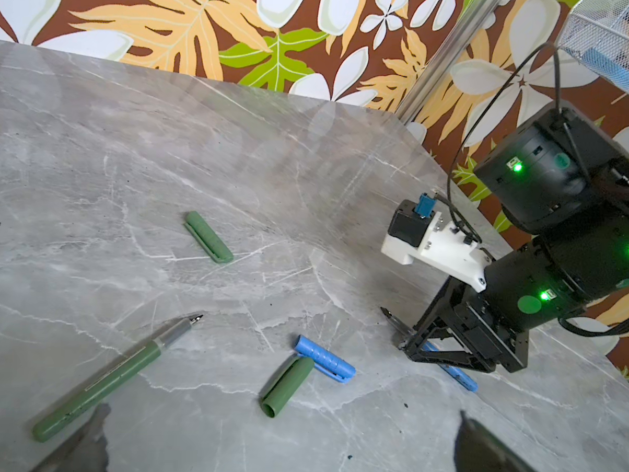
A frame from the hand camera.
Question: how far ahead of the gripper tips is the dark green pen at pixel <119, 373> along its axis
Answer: about 10.9 cm

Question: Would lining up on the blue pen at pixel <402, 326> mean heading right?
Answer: yes

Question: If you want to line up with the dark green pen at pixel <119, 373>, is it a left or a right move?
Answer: left

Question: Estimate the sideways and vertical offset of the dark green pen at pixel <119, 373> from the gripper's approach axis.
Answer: 10.2 cm left / 8.6 cm down

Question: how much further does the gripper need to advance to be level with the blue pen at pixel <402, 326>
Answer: about 24.1 cm

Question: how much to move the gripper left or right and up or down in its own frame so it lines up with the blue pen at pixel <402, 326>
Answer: 13.6 cm right / 15.9 cm down

